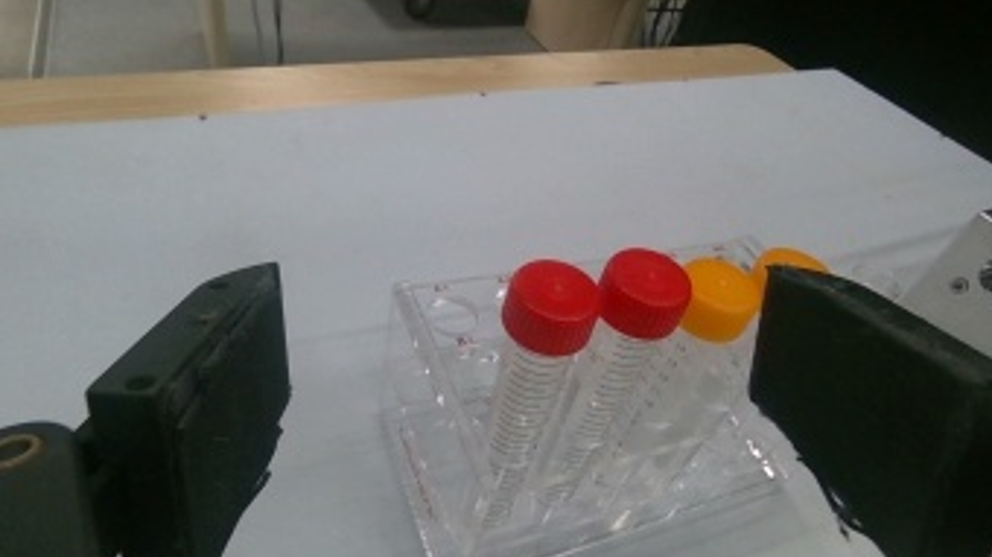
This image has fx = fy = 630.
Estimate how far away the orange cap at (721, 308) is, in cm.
16.3
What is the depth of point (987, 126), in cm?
92.3
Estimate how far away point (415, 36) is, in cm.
218.2
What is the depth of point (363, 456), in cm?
24.3
